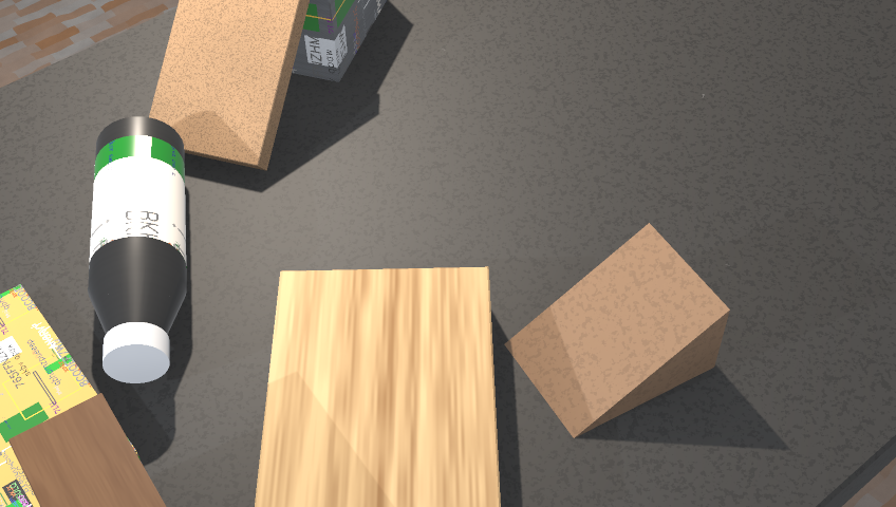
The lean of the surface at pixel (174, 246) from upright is 28 degrees.
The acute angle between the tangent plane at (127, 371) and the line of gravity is 0 degrees.
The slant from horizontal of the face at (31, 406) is 0 degrees.
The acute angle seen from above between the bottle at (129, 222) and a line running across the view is 81 degrees.
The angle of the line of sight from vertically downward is 41 degrees.
